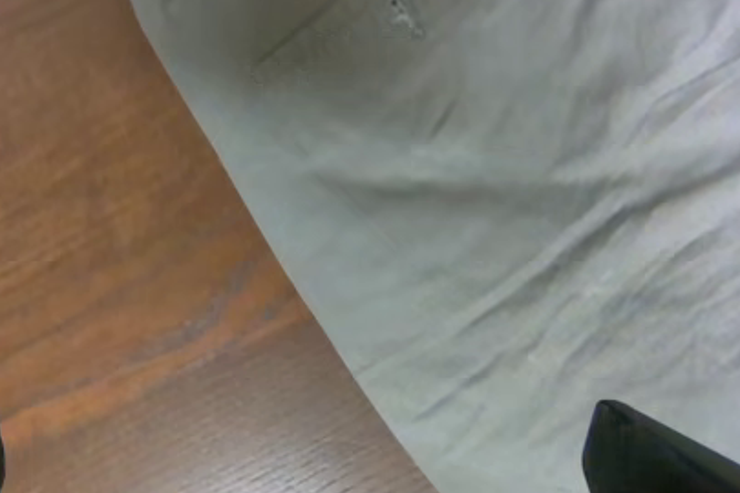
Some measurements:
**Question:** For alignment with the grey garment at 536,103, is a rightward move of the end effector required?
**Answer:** Yes.

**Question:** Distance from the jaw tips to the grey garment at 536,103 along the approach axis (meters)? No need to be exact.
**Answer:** Roughly 0.18 m.

